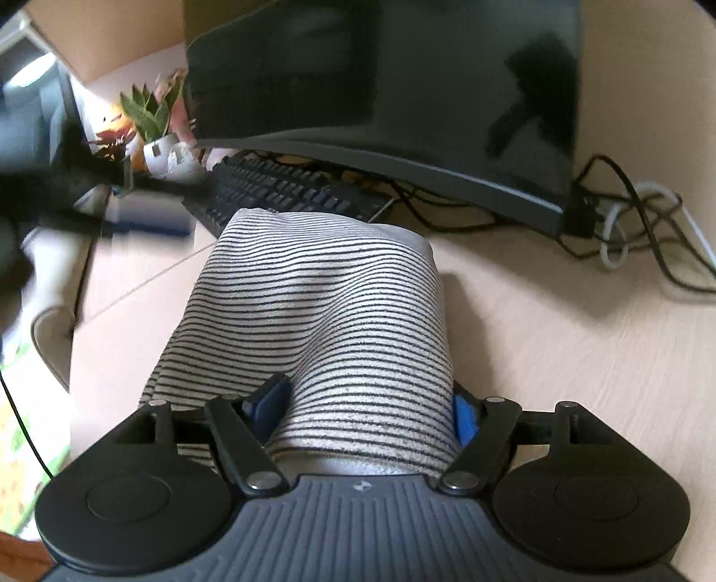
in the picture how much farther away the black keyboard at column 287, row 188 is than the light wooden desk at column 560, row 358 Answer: Something like 164 millimeters.
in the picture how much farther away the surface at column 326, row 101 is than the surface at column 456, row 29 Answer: Something like 125 millimeters.
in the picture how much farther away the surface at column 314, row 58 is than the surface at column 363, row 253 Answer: Something like 73 millimeters.
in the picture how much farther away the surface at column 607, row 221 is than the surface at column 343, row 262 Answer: Something like 47 millimeters.
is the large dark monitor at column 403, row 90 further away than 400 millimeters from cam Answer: no
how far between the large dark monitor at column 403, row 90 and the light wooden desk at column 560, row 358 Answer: Straight line: 214 millimeters.
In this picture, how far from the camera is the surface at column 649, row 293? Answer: About 223 millimeters from the camera.
